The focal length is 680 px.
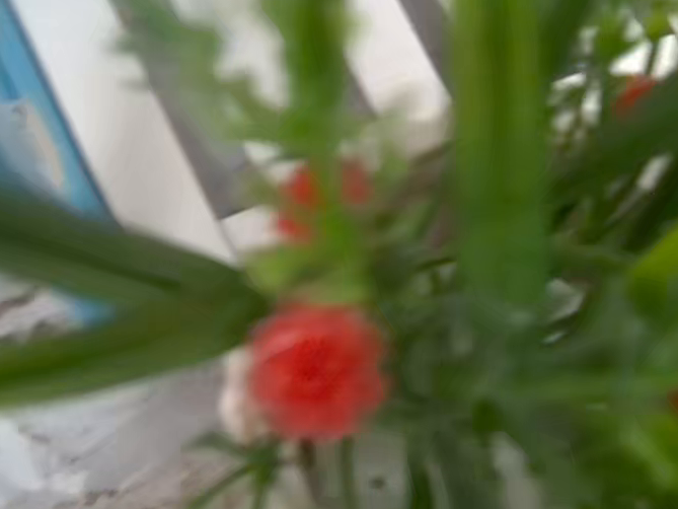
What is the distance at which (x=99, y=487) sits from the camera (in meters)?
0.16

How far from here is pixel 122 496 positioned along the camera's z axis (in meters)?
0.15

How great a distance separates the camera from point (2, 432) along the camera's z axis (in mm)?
159

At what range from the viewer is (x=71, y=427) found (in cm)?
16.0

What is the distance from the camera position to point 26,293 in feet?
0.56

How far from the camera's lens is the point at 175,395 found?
16.4 centimetres

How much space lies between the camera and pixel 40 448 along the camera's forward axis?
0.16 meters
